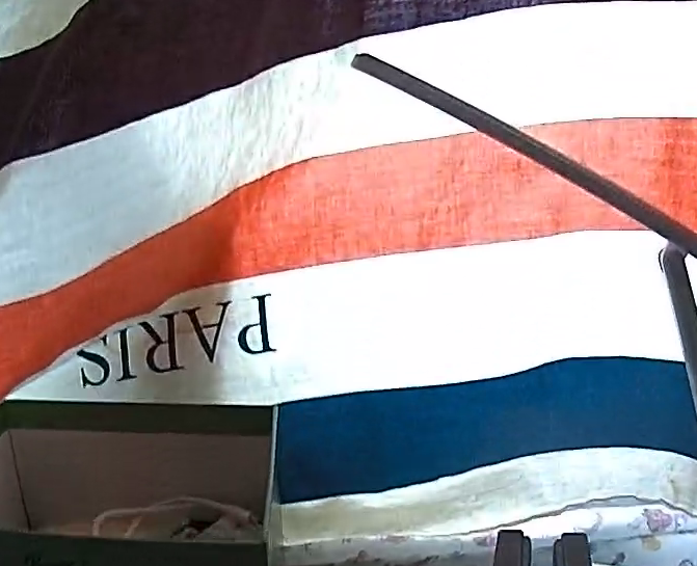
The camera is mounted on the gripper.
Between the spot at x=66, y=286 and the spot at x=214, y=455, the greater distance from the camera belongs to the spot at x=214, y=455.
From the viewpoint of this photo, the spot at x=450, y=35 is 0.334 meters away.
By my estimate, the spot at x=480, y=235 is 0.346 meters from the camera.
The camera is separated from the spot at x=309, y=270 by 0.372 meters.
Measured point to point, the spot at x=450, y=35 and the spot at x=309, y=270 are 0.154 meters apart.
